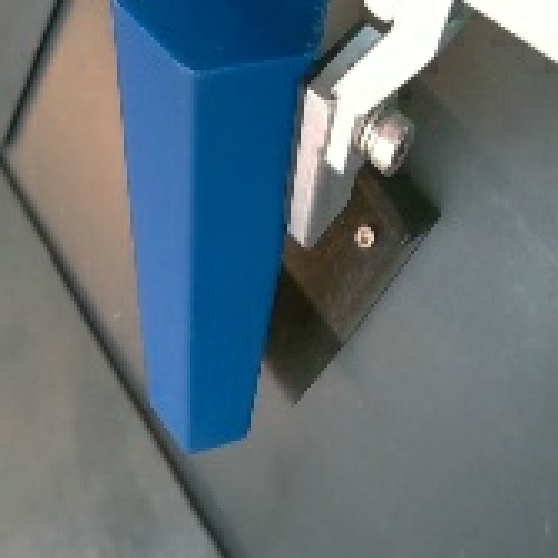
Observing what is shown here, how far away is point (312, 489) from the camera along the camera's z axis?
341mm

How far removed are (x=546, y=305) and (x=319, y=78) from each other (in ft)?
0.679

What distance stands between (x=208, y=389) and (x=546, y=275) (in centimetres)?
17.9

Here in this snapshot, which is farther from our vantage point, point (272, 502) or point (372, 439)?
point (272, 502)

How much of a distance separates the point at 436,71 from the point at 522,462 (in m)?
0.157

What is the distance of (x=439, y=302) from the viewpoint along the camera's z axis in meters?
0.293

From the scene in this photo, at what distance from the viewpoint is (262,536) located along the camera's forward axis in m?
0.363

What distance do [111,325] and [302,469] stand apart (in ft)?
0.555

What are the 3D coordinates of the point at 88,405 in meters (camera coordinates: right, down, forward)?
(-0.143, 0.072, 0.383)

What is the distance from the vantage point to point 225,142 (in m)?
0.115

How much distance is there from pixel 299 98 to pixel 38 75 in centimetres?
36.8

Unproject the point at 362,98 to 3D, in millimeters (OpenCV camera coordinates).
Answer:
(16, -26, 103)

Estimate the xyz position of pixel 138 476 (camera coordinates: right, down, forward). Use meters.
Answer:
(-0.102, 0.107, 0.374)

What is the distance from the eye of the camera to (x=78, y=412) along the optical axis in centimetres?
38.1

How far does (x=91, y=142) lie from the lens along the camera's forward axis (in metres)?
0.387

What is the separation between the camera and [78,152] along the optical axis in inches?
15.55

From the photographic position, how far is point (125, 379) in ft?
1.316

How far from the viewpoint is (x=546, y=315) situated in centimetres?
27.2

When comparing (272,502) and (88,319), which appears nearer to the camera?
(272,502)

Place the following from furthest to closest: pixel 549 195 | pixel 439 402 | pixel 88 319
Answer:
pixel 88 319 → pixel 439 402 → pixel 549 195

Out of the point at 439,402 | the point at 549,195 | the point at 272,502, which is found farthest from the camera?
the point at 272,502

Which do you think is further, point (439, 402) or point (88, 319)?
point (88, 319)

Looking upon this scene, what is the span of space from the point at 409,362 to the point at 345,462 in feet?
0.208
